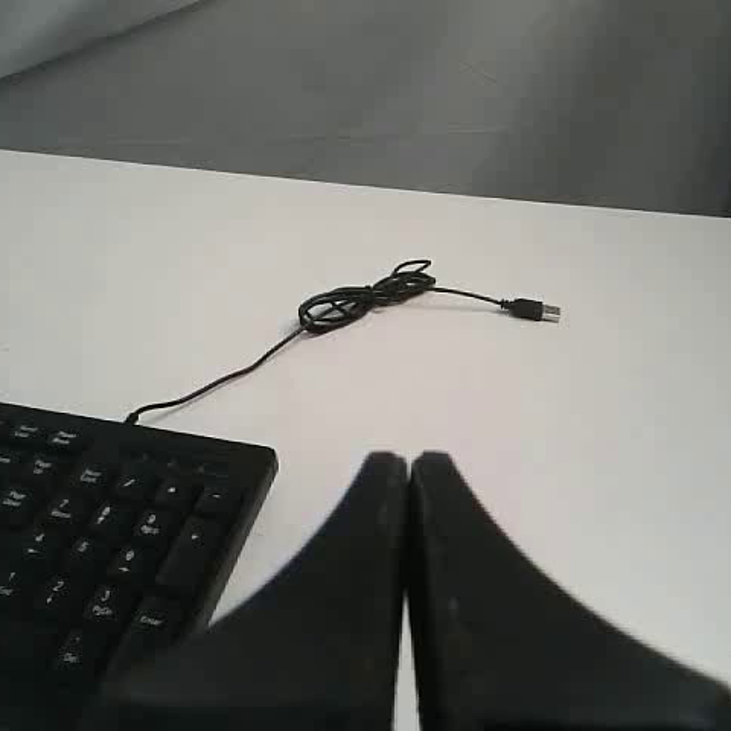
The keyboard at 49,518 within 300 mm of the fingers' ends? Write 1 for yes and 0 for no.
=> 1
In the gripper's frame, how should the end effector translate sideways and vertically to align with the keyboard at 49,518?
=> left by 139 mm, then down by 102 mm
